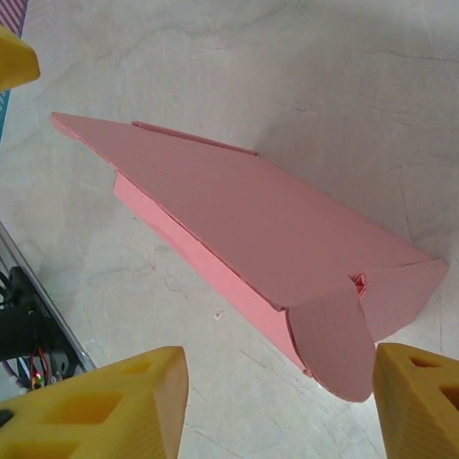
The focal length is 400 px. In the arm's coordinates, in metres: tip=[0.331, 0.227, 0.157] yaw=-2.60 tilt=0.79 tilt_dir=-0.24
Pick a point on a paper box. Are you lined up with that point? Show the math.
Paper box: pixel (321, 279)
Spot straight below the gripper: (305, 355)
Gap right in the picture ≈ -0.004 m
Gap up in the picture ≈ 0.018 m
Picture right, in the arm's axes = (cos(yaw), sin(yaw)) = (cos(-2.60), sin(-2.60)) = (-0.857, -0.516)
Picture up, in the arm's axes = (-sin(yaw), cos(yaw)) = (0.516, -0.857)
Move = gap right × picture right + gap up × picture up = -0.004 × (-0.857, -0.516) + 0.018 × (0.516, -0.857) = (0.013, -0.013) m
Target = tip + move = (0.331, 0.227) + (0.013, -0.013) = (0.344, 0.214) m
Distance to move = √(0.013² + (-0.013)²) = 0.018 m
Lined up (within 0.02 m)? 0.018 < 0.02, so yes
